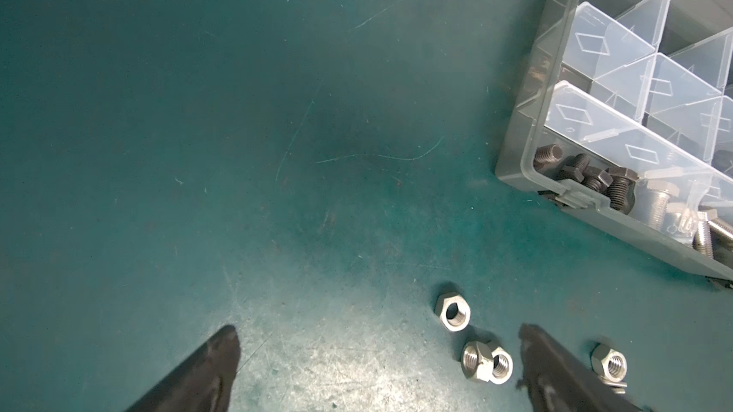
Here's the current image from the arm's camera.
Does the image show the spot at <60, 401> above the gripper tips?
No.
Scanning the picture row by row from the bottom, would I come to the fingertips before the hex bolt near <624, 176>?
Yes.
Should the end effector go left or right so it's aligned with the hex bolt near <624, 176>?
The hex bolt near <624, 176>? right.
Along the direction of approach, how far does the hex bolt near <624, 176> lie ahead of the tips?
16.3 cm ahead.
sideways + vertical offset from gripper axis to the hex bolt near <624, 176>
Move 21.7 cm right and 2.1 cm down.
